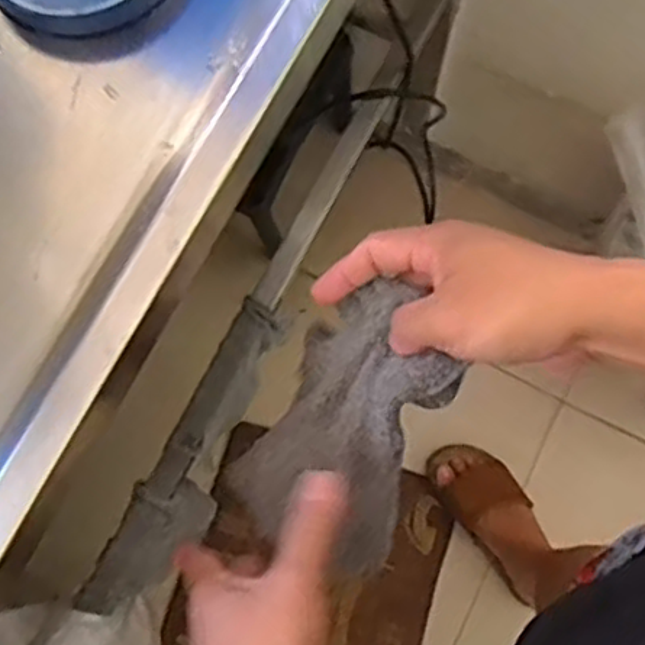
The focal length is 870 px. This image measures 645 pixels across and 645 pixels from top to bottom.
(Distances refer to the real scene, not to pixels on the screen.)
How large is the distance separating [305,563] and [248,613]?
0.034 meters

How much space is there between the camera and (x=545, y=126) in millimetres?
1182

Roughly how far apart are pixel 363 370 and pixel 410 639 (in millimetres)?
881

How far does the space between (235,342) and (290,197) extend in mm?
632

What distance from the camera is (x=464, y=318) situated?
0.398 m

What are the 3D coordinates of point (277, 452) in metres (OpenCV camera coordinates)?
(-0.026, 0.075, 0.505)

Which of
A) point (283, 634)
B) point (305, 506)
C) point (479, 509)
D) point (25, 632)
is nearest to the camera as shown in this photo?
point (283, 634)

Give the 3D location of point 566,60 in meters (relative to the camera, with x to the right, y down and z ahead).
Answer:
(0.288, -0.310, 1.017)

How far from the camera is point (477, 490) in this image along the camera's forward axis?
122.2 centimetres

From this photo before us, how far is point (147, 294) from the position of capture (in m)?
0.426

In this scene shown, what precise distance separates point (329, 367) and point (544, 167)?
0.894 metres

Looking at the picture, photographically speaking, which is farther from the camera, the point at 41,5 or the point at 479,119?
the point at 479,119

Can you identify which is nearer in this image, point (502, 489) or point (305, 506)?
point (305, 506)

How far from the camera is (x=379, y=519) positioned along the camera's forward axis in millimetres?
494

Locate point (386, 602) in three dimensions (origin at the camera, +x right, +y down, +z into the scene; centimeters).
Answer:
(8.8, 38.9, 124.4)

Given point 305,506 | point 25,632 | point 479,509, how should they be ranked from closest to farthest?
point 305,506 < point 25,632 < point 479,509

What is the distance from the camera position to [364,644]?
1220 millimetres

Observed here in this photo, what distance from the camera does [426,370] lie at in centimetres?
45.0

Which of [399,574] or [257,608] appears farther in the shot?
[399,574]

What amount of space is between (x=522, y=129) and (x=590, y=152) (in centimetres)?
9.8

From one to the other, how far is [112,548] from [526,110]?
77.4 centimetres

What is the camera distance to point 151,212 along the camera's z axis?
1.448 feet

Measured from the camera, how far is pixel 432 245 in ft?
1.370
